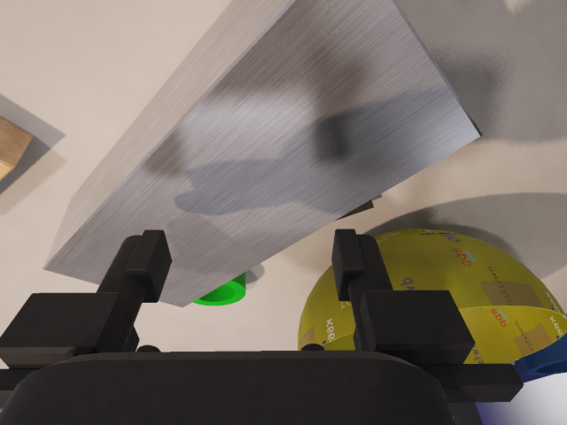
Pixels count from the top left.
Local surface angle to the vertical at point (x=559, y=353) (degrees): 0°
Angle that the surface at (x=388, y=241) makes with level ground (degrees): 49°
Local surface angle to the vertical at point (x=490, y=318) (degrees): 21°
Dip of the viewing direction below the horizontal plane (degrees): 38°
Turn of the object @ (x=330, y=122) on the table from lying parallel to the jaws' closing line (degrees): 45°
